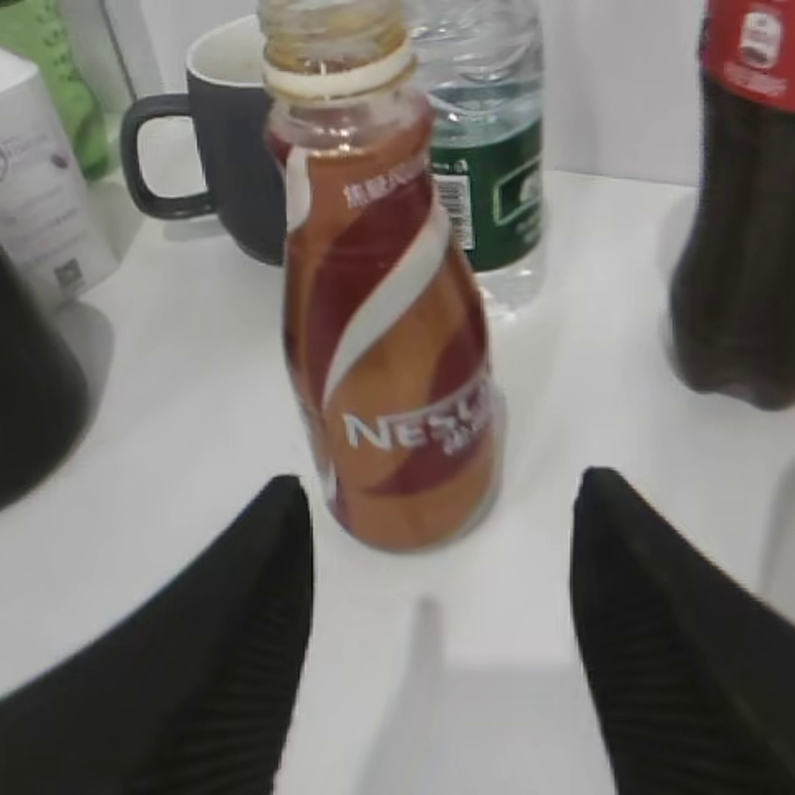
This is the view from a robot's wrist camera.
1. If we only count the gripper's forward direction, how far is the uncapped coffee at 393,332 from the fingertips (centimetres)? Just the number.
7.8
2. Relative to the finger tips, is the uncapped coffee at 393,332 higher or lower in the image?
higher
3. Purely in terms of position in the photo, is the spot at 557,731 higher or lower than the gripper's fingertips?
lower
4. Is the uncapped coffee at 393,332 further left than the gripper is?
yes
